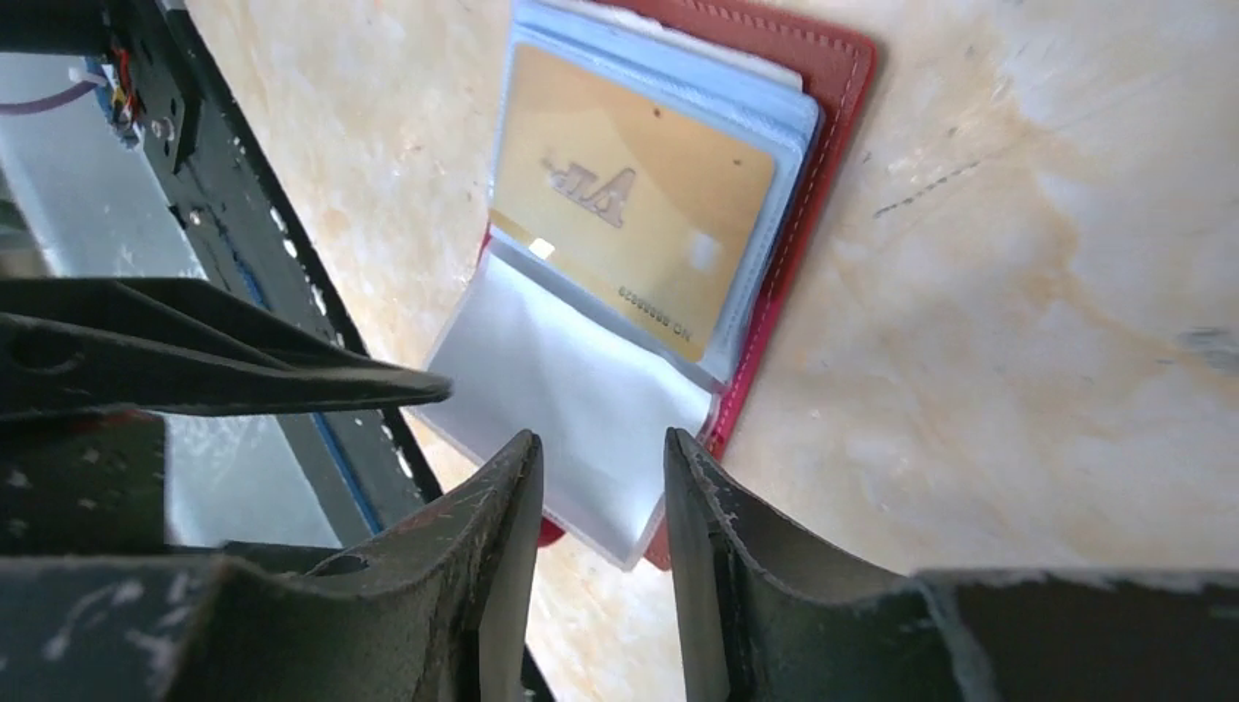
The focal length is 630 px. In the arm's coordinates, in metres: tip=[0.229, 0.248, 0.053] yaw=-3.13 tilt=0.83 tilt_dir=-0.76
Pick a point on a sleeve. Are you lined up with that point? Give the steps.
Sleeve: at (563, 402)
Where the gripper would land if lowered vertically: (682, 398)
Offset right in the picture ≈ -0.040 m
Offset up in the picture ≈ -0.011 m
Picture right, in the arm's axes = (cos(yaw), sin(yaw)) = (cos(-3.13), sin(-3.13)) = (-1.000, -0.012)
Picture up, in the arm's axes = (-sin(yaw), cos(yaw)) = (0.012, -1.000)
Move = offset right · picture right + offset up · picture up = -0.040 · (-1.000, -0.012) + (-0.011) · (0.012, -1.000) = (0.040, 0.011) m
Goal = tip + move = (0.229, 0.248) + (0.040, 0.011) = (0.269, 0.259) m
Distance to move = √(0.040² + 0.011²) = 0.041 m
Lined up (within 0.02 m)? 0.041 ≥ 0.02, so no
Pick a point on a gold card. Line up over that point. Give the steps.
Gold card: at (643, 220)
Where the gripper would land if lowered vertically: (682, 398)
Offset right in the picture ≈ -0.008 m
Offset up in the picture ≈ 0.048 m
Picture right, in the arm's axes = (cos(yaw), sin(yaw)) = (cos(-3.13), sin(-3.13)) = (-1.000, -0.012)
Picture up, in the arm's axes = (-sin(yaw), cos(yaw)) = (0.012, -1.000)
Move = offset right · picture right + offset up · picture up = -0.008 · (-1.000, -0.012) + 0.048 · (0.012, -1.000) = (0.009, -0.048) m
Goal = tip + move = (0.229, 0.248) + (0.009, -0.048) = (0.238, 0.200) m
Distance to move = √(0.009² + (-0.048)²) = 0.049 m
Already lined up (within 0.02 m)? 0.049 ≥ 0.02, so no
